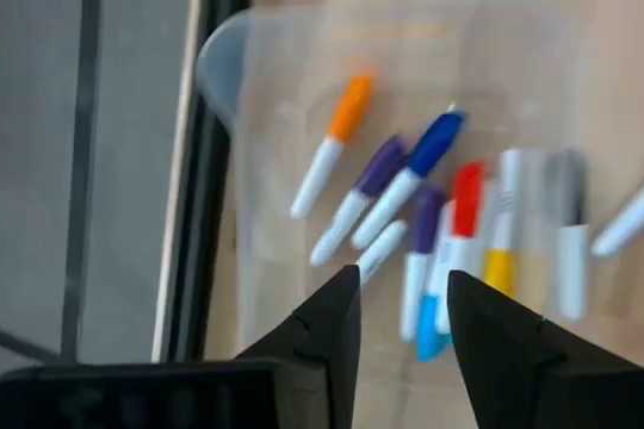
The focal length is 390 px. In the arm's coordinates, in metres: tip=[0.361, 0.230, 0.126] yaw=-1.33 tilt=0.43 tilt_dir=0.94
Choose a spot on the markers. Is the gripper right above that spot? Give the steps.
Markers: pixel (447, 232)
Where the gripper would land: (445, 251)
Error right in the image ≈ 0.001 m
Error up in the image ≈ 0.009 m
Image right, in the arm's axes = (cos(yaw), sin(yaw)) = (cos(-1.33), sin(-1.33)) = (0.238, -0.971)
Image up, in the arm's axes = (-sin(yaw), cos(yaw)) = (0.971, 0.238)
Move = error right * image right + error up * image up = 0.001 * (0.238, -0.971) + 0.009 * (0.971, 0.238) = (0.009, 0.001) m
Goal = tip + move = (0.361, 0.230) + (0.009, 0.001) = (0.370, 0.231) m
Distance to move = sqrt(0.009^2 + 0.001^2) = 0.009 m
Lined up (within 0.02 m)? 0.009 < 0.02, so yes
